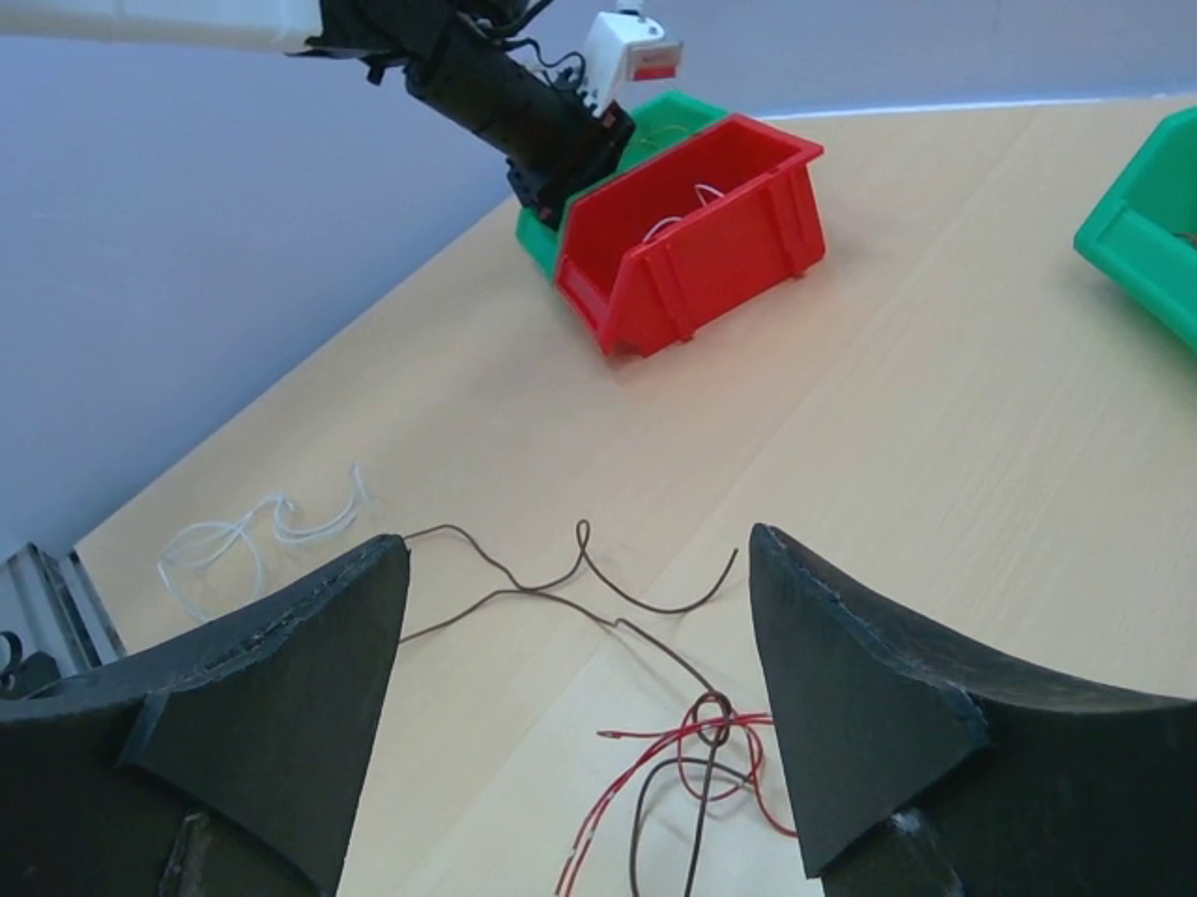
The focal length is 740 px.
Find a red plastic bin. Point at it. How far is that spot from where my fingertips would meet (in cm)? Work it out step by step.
Where the fingertips would meet: pixel (575, 549), depth: about 14.9 cm
Red plastic bin: pixel (642, 294), depth: about 46.8 cm
Forward = object depth - fingertip depth = 46.8 - 14.9 = 31.9 cm
Right of the fingertips: about 3.1 cm
Down from the fingertips: about -12.0 cm
Total distance = sqrt(forward^2 + right^2 + down^2) = sqrt(31.9^2 + 3.1^2 + (-12.0)^2) = 34.2 cm
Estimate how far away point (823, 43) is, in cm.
63.8
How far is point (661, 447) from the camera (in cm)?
42.8
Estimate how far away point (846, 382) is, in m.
0.41
